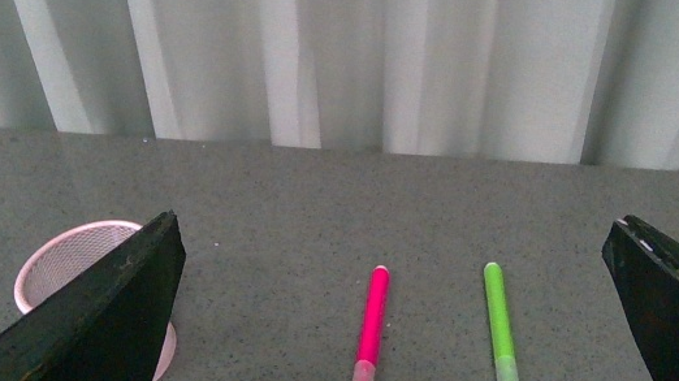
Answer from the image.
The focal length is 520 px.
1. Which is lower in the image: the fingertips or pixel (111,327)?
pixel (111,327)
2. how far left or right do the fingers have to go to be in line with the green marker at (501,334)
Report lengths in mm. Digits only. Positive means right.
115
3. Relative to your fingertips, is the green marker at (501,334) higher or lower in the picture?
lower
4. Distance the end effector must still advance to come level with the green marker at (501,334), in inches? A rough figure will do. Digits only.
7
